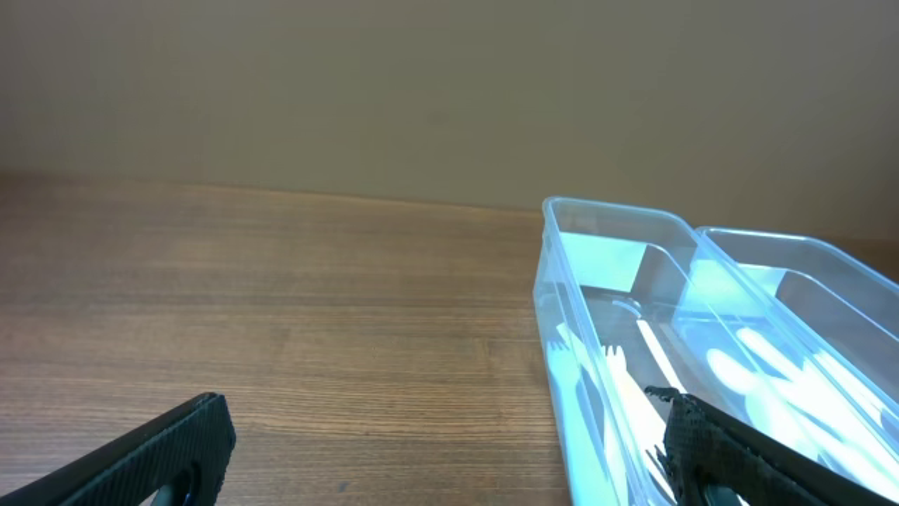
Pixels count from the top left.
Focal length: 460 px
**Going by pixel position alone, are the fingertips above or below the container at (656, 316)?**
In the photo, the fingertips are below the container at (656, 316).

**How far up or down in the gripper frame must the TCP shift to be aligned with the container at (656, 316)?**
Move 17.8 centimetres down.

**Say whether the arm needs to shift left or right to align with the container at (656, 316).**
For the container at (656, 316), it's right.

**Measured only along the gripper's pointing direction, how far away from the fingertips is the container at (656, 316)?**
Approx. 30.2 centimetres.

